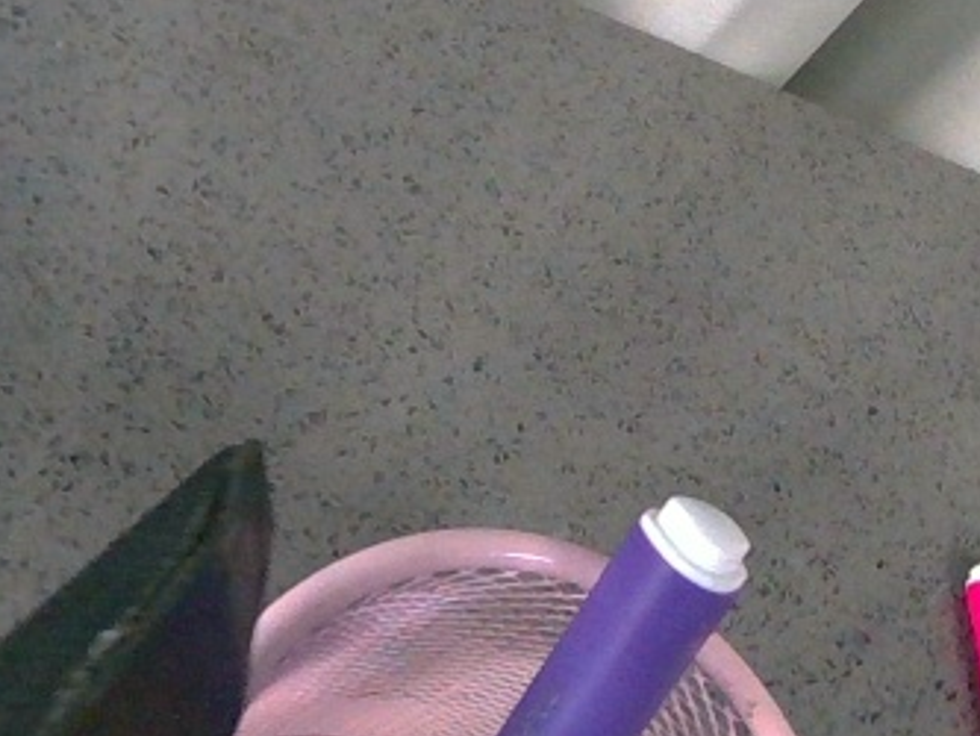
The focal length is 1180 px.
- If the end effector should aim straight at the purple pen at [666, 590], what in-plane move is needed?
a: right by 1cm and up by 3cm
b: right by 1cm and down by 3cm
- b
- how far is the purple pen in front of gripper along the direction its pointing
I need it in cm. Round it.
- 2cm.
